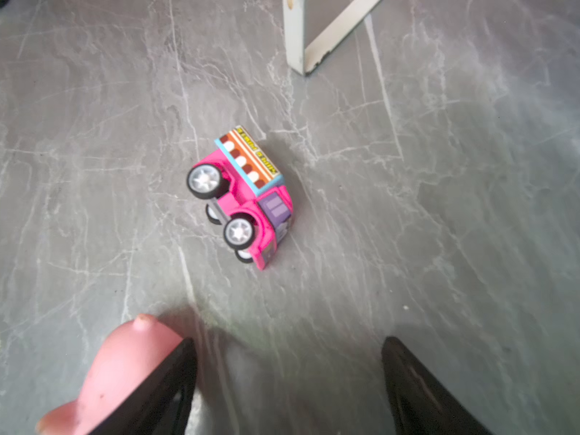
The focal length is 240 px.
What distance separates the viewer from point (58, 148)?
133 mm

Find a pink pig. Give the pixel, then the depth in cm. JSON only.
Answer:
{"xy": [122, 369], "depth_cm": 8.2}

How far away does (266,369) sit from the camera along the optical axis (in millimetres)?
102

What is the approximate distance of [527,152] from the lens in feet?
0.38

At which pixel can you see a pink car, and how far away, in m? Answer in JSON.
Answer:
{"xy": [247, 196], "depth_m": 0.094}

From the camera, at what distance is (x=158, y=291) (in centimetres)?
11.2

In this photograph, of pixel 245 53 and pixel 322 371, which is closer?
pixel 322 371

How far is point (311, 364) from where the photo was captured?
0.10 m

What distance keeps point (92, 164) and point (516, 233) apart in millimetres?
209

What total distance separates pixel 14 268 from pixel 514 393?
0.735 ft

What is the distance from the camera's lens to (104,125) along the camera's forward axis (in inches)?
5.30

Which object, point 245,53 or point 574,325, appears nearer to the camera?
point 574,325

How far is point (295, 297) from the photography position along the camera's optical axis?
108 millimetres

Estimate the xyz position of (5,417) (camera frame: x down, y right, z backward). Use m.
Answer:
(0.078, -0.119, -0.104)

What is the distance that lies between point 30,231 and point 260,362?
13.0cm

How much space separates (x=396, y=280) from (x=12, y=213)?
193mm

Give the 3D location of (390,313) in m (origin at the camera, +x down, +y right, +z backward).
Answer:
(0.038, 0.042, -0.104)

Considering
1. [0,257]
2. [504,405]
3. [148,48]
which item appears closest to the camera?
[504,405]

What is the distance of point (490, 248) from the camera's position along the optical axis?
108 millimetres
